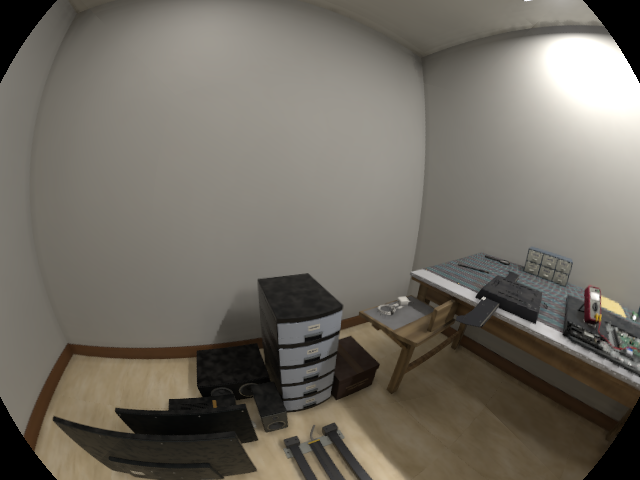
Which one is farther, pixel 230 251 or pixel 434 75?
pixel 434 75

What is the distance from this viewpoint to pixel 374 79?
1.280 meters

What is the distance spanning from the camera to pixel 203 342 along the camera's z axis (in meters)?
1.186

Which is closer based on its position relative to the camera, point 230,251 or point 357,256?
point 230,251

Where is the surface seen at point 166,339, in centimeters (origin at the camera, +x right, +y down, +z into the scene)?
(-101.7, 65.9, 105.9)

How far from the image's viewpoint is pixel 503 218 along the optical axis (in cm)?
109.8

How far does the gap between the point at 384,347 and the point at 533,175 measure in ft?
5.378

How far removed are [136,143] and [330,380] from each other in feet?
5.310

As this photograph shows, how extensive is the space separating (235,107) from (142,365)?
1751 mm

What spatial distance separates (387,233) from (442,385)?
48.00 inches

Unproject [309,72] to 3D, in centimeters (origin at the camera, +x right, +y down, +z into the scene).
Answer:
(-6.7, -106.7, 107.6)

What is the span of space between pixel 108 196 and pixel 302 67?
4.533 ft

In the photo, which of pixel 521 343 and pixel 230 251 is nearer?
pixel 521 343

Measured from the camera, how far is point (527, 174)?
0.886 meters

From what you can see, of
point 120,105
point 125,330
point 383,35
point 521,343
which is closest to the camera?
point 521,343

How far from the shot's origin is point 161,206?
92.0 centimetres

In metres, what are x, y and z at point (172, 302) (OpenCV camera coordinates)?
(-0.892, 0.378, 1.047)

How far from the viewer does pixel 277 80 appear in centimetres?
101.4

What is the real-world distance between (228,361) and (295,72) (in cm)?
177.3

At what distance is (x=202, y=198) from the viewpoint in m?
1.018

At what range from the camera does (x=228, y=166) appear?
104.0 cm

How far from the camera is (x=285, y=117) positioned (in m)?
1.103

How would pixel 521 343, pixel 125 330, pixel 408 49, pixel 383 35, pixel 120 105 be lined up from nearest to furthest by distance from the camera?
pixel 521 343 < pixel 120 105 < pixel 125 330 < pixel 383 35 < pixel 408 49
